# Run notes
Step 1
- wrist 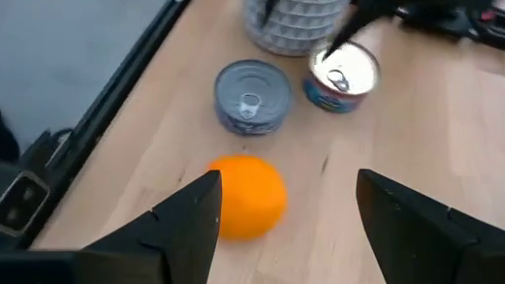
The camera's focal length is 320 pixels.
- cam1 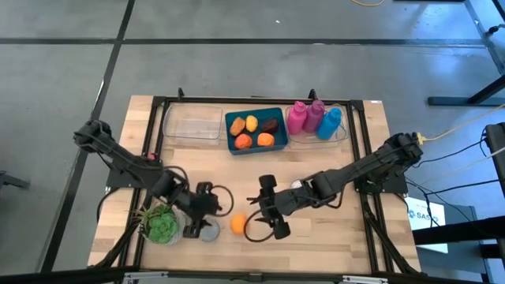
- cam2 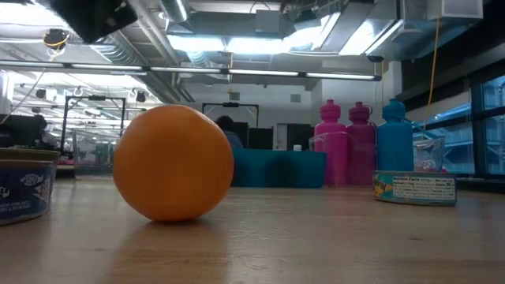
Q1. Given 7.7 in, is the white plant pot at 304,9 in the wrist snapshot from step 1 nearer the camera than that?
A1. No.

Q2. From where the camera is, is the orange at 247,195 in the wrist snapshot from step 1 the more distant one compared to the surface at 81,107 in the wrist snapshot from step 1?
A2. No.

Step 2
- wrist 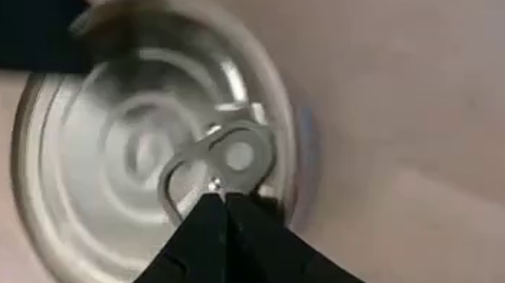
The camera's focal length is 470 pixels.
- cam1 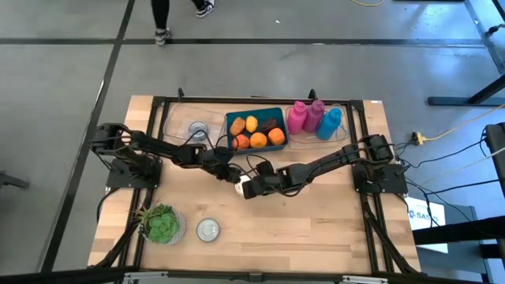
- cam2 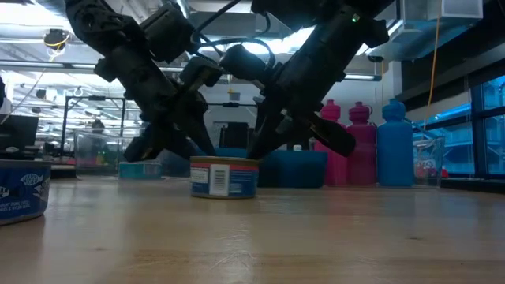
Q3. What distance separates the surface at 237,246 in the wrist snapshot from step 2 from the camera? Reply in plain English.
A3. Judging by eye, the surface at 237,246 in the wrist snapshot from step 2 is 3.4 in from the camera.

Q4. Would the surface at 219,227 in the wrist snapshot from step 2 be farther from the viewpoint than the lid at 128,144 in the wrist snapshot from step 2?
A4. No.

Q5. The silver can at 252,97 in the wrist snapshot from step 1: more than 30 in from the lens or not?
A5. No.

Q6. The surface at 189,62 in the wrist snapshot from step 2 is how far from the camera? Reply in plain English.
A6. The picture puts the surface at 189,62 in the wrist snapshot from step 2 at a depth of 5.3 in.

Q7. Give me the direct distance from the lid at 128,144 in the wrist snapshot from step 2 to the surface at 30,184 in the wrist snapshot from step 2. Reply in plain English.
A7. The estimated distance from the surface at 30,184 in the wrist snapshot from step 2 to the lid at 128,144 in the wrist snapshot from step 2 is 1.4 in.

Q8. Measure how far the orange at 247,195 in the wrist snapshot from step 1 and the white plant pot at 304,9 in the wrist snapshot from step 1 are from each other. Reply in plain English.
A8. The Euclidean distance from the orange at 247,195 in the wrist snapshot from step 1 to the white plant pot at 304,9 in the wrist snapshot from step 1 measures 8.5 in.

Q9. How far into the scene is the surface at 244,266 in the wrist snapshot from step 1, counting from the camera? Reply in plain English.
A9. The picture puts the surface at 244,266 in the wrist snapshot from step 1 at a depth of 11.2 in.

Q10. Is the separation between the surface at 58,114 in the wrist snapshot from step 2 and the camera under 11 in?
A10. Yes.

